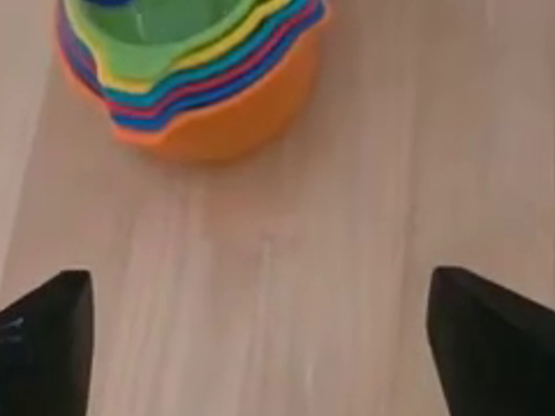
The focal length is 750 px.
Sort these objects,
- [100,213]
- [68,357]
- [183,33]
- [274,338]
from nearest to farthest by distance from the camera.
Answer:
1. [68,357]
2. [183,33]
3. [274,338]
4. [100,213]

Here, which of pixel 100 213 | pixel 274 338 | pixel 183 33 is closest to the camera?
pixel 183 33

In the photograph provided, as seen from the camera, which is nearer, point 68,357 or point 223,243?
point 68,357

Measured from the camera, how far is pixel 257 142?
0.258 meters

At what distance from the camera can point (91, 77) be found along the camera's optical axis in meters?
0.220

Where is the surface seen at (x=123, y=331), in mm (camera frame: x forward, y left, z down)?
(254, 53, 42)

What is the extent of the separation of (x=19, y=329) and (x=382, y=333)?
0.177 metres

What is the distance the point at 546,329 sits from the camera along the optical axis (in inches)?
3.44

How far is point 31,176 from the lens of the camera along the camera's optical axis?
276mm

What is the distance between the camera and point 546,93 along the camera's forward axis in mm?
262

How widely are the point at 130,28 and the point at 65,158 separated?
0.079m

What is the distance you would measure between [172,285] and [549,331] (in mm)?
184

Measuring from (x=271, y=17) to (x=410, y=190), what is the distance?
0.080 m

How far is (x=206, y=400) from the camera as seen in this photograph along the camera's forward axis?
0.803 feet

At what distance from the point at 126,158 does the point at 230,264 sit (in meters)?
0.057

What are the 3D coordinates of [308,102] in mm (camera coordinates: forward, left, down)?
(272, -10, -38)

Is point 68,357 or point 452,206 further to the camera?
point 452,206

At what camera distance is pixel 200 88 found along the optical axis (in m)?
0.214

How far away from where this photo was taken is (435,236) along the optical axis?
0.828 ft

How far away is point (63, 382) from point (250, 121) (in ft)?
0.526

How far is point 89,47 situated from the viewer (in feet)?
0.710

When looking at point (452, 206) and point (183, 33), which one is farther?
point (452, 206)

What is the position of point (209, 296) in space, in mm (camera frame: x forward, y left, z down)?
(255, 24, 30)
